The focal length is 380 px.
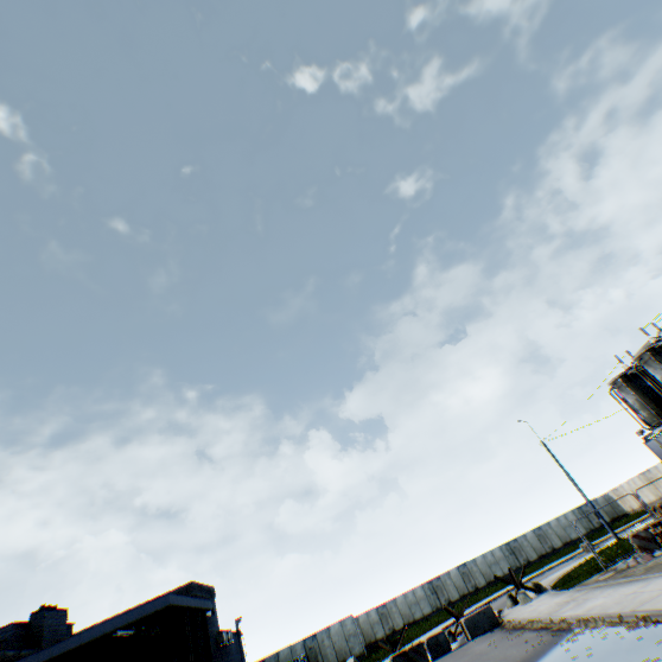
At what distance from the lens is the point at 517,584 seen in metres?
21.8

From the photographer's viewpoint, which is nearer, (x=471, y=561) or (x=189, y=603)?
(x=189, y=603)

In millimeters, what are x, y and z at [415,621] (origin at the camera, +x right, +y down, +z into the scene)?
(9758, 33412, 45406)

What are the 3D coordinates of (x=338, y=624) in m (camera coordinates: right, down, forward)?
(0.65, 26.71, 35.77)

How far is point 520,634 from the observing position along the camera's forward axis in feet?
49.6

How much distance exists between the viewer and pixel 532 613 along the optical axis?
1653 cm

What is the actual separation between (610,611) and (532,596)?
1360cm

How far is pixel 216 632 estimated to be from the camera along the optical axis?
21.7 meters

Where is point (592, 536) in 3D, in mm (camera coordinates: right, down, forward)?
(30812, 24112, 46188)

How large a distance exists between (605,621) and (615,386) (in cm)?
1257

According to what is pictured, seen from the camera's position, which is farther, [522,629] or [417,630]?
[417,630]

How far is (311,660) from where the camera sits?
34438 mm

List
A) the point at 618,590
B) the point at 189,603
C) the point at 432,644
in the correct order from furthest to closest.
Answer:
the point at 432,644, the point at 189,603, the point at 618,590

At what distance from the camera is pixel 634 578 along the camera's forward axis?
44.4 ft

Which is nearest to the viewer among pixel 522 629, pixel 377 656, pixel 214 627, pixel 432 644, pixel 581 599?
pixel 581 599

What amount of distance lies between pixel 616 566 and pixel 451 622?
17823 mm

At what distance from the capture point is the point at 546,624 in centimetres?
1433

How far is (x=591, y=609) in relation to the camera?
40.2 ft

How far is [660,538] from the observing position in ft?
57.4

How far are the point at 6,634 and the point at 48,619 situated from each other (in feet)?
6.05

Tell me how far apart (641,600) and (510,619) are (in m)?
9.80

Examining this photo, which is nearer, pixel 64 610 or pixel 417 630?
pixel 64 610

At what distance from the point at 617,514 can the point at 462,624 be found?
43.5 metres
